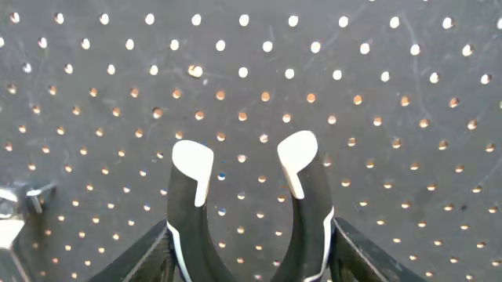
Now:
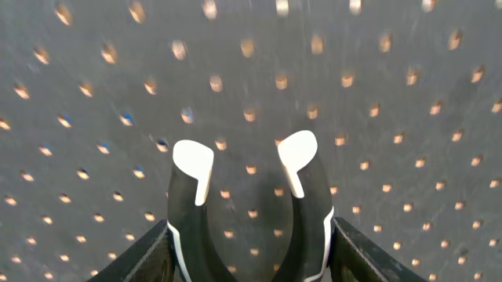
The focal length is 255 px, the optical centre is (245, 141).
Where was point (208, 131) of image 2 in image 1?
[252, 205]
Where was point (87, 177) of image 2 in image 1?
hidden
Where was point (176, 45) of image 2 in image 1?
[240, 154]
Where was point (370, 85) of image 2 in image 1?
[360, 187]
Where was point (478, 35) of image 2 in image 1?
[429, 164]
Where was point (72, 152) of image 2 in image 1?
[162, 208]
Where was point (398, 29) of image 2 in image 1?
[378, 157]
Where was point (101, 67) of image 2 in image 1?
hidden
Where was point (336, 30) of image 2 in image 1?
[338, 154]
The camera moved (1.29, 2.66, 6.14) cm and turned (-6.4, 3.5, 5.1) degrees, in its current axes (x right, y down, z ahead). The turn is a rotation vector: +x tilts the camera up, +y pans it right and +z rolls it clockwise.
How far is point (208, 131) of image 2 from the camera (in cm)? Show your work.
Match in image 1: (252, 205)
Lens distortion: small
Without the rotation = (252, 205) rotated by (6.4, -3.5, -5.1) degrees = (241, 175)
Shift in y = 175 - 131 = 44 px
Pixels from centre = 175 - 141 = 34 px
Depth = (focal length · move down - pixels from centre · move ahead) / shift = (255 · 2.66 - 34 · 6.14) / 44 = (678.3 - 208.76) / 44 = 469.54 / 44 = 10.7 cm
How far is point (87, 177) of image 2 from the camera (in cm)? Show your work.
Match in image 1: hidden, so can't triangulate
Depth ≈ 11.6 cm
